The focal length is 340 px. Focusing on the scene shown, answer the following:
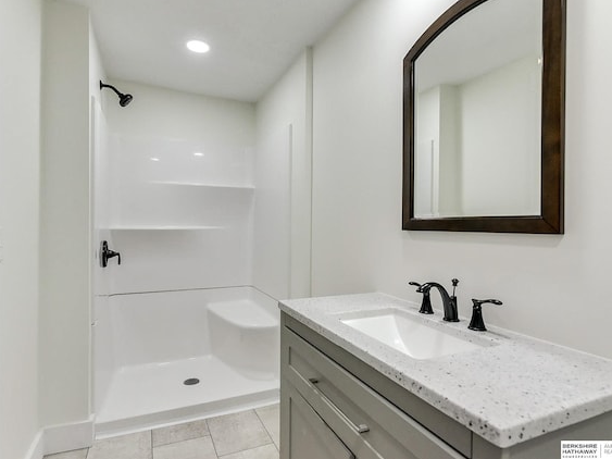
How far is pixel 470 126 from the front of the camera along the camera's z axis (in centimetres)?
124

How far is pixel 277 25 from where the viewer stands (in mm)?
2020

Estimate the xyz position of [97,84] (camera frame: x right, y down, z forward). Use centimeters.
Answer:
(-137, -95, 215)

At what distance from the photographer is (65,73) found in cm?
177

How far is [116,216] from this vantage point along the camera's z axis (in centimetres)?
277

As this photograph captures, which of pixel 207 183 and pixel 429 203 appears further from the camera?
pixel 207 183

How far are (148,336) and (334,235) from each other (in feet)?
6.44

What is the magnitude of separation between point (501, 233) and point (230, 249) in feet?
8.37

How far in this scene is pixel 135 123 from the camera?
2.86 m

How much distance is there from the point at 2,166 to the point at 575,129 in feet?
6.21

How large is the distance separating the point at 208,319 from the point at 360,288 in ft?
6.01

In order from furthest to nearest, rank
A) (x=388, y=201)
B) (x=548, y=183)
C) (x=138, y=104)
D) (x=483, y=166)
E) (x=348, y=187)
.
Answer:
(x=138, y=104), (x=348, y=187), (x=388, y=201), (x=483, y=166), (x=548, y=183)

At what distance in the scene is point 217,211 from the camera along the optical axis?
10.5ft

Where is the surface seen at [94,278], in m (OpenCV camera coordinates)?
(-1.29, 0.30, 1.99)

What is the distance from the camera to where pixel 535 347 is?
98 cm

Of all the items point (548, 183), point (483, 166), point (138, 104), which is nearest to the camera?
point (548, 183)

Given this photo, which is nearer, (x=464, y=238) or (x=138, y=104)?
(x=464, y=238)

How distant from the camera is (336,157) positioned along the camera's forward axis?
2.01m

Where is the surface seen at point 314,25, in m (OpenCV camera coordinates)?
(0.05, -1.22, 2.03)

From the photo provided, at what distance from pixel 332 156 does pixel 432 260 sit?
3.11ft

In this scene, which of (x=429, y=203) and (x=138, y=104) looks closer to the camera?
(x=429, y=203)

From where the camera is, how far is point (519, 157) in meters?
1.09

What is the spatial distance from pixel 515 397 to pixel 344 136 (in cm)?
153
